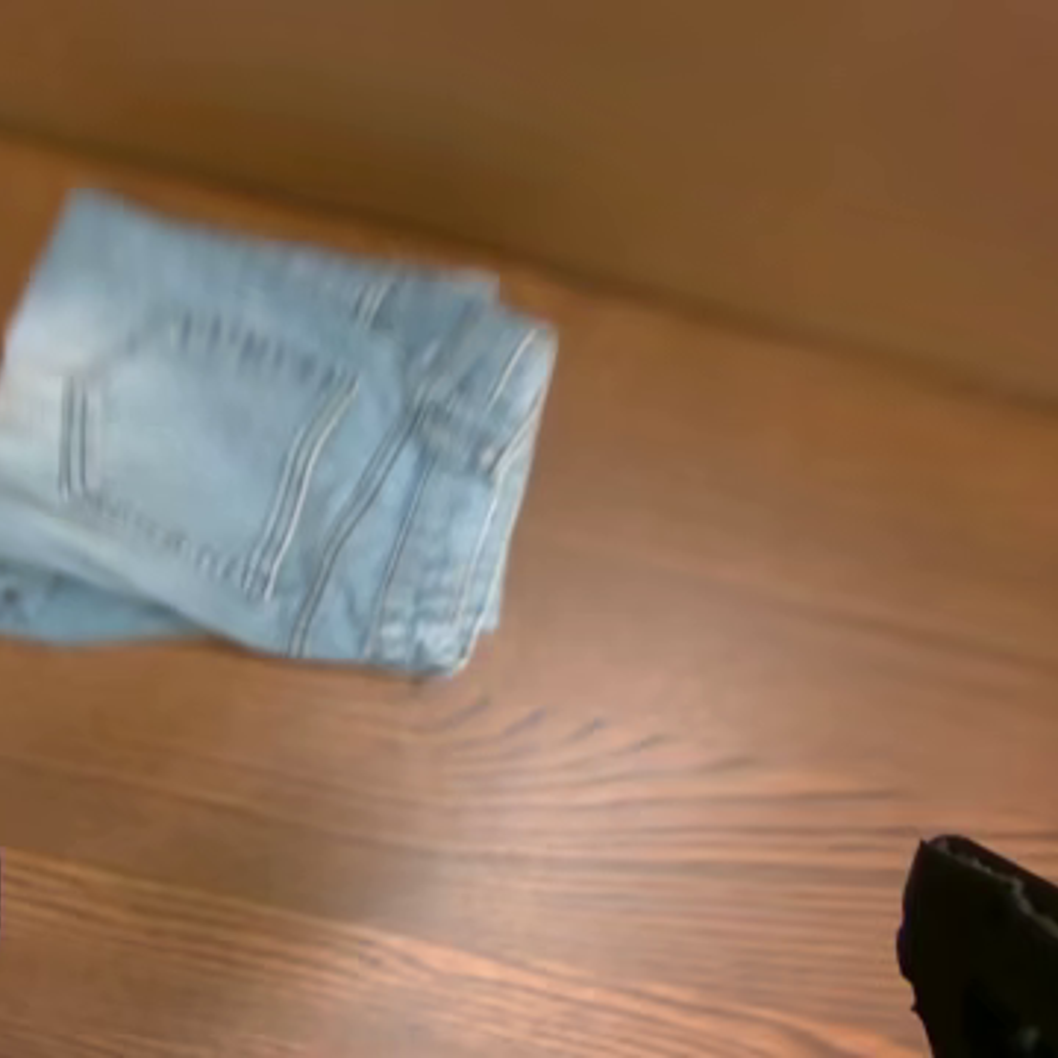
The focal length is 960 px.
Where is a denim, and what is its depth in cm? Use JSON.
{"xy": [248, 465], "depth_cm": 47.2}
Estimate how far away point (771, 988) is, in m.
0.467
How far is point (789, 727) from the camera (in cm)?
50.5
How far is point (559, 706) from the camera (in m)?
0.493
